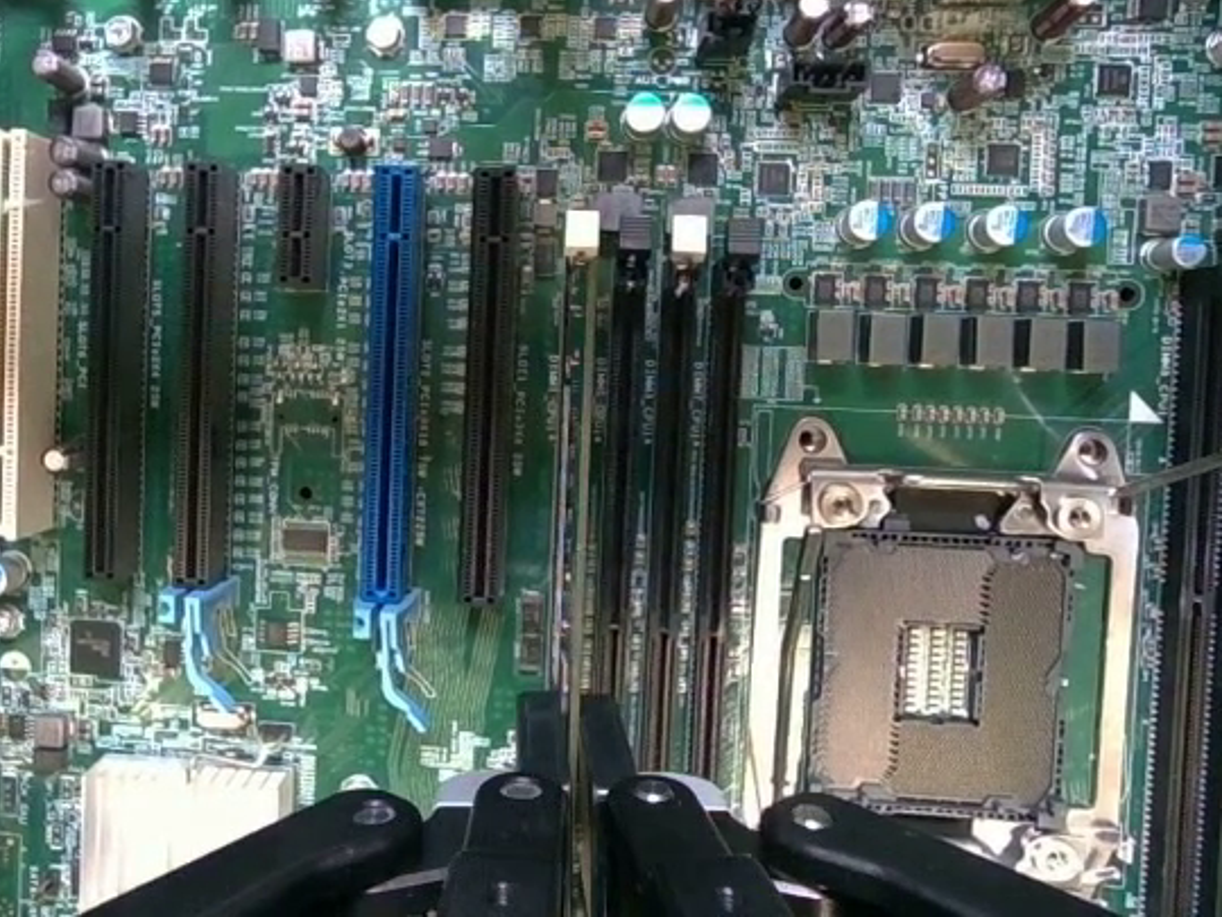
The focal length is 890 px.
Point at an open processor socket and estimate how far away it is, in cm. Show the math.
Pixel: (951, 669)
Opposite edges: (755, 645), (1128, 665)
Size in the image = sqrt((1128 - 755)^2 + (665 - 645)^2) = 374 px
Physical size ≈ 7.6 cm
Depth = focal length * physical size / size in the image = 890 * 7.6 / 374 = 18.1 cm
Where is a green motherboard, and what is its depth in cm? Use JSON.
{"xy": [315, 442], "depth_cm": 19.5}
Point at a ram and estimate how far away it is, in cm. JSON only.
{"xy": [575, 510], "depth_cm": 18.8}
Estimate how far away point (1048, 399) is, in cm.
18.2
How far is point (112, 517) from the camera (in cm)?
19.1
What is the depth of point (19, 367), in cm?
18.5
